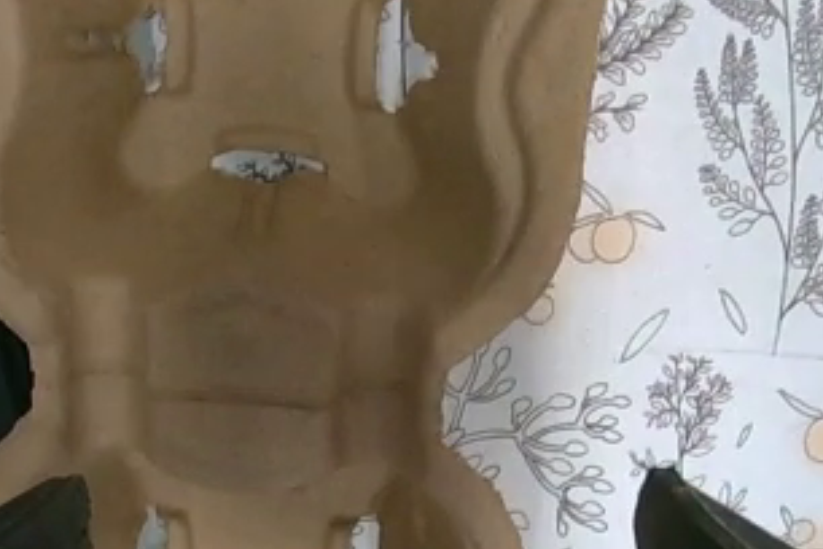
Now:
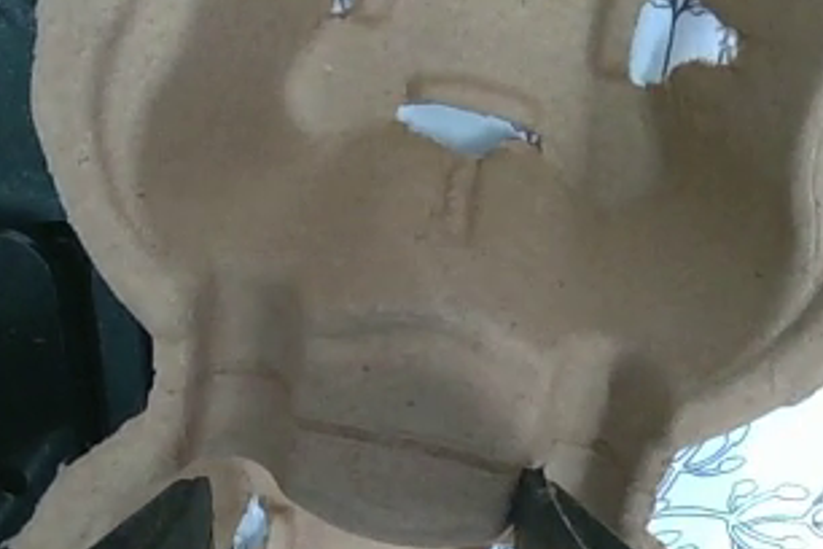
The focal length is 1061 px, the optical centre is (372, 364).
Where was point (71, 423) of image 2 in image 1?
out of view
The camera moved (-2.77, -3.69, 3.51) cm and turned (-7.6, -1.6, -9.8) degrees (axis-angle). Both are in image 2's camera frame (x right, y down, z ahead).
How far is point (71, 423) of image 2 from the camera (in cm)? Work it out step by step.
Same point in image 1: out of view, so can't triangulate
Depth ≈ 19.5 cm
